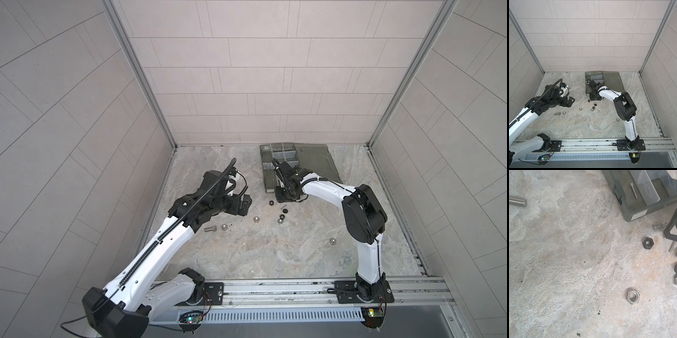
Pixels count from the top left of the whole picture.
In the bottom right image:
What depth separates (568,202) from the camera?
354 millimetres

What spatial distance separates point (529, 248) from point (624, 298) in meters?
0.191

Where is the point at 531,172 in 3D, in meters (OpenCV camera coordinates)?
(-0.114, -0.150, 0.368)

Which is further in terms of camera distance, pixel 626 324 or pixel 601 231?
pixel 601 231

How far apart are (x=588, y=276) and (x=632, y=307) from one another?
9.8 cm

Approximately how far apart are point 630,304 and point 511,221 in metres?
0.257

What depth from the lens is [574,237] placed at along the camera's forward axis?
336mm

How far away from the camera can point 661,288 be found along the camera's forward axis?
0.310m

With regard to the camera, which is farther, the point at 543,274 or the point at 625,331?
the point at 543,274

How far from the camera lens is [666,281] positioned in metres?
0.313

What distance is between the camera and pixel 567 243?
0.334 metres

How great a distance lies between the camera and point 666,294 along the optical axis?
0.307 meters

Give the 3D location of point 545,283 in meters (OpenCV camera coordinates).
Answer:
(-0.077, 0.048, 0.317)

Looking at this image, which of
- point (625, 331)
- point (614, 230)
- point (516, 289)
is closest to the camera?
point (625, 331)

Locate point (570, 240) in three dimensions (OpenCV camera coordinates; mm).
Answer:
(-38, -24, 335)

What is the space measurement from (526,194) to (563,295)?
19.5 cm

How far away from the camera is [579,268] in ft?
1.056

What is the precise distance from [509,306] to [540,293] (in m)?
0.046

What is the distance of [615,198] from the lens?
35.6cm

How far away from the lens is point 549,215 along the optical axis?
0.347 metres

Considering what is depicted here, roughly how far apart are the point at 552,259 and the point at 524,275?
0.161 ft

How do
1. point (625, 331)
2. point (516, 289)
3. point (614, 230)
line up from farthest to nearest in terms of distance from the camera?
point (614, 230)
point (516, 289)
point (625, 331)
